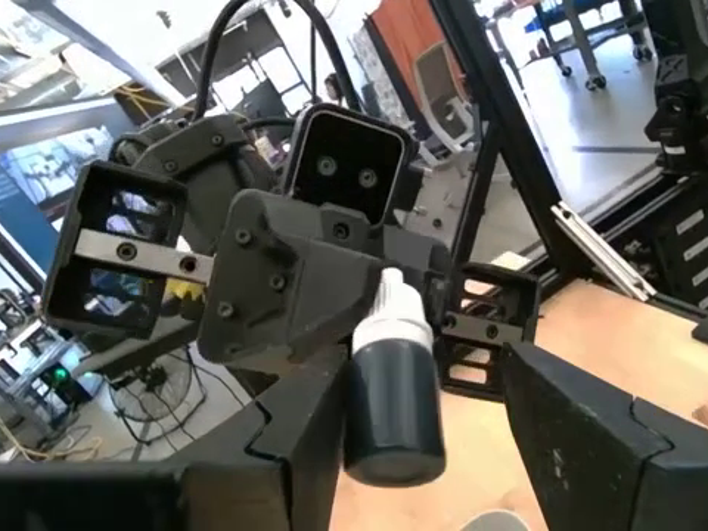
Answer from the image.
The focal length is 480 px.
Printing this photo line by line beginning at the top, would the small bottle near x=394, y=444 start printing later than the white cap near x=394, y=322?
yes

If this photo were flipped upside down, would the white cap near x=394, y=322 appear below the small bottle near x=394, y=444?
yes

